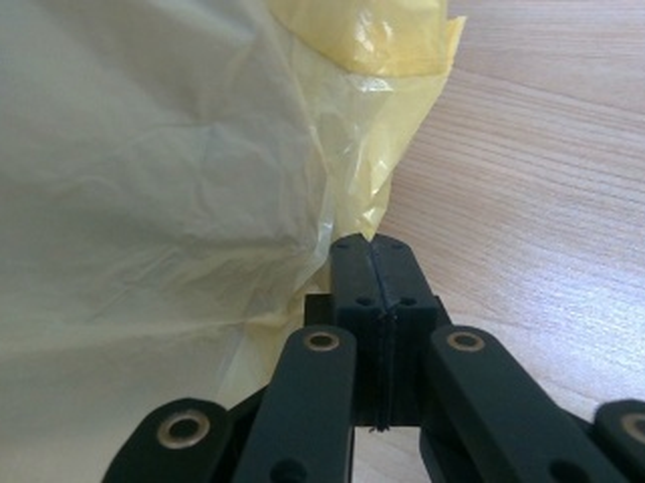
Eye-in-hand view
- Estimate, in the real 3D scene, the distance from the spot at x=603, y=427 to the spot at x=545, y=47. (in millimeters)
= 156
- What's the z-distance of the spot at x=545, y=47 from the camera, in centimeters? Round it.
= 17
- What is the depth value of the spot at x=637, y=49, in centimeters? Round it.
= 15
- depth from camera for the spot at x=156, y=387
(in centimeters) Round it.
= 17
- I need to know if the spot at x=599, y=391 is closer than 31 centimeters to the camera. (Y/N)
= Y
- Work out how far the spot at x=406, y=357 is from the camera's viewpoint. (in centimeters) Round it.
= 8
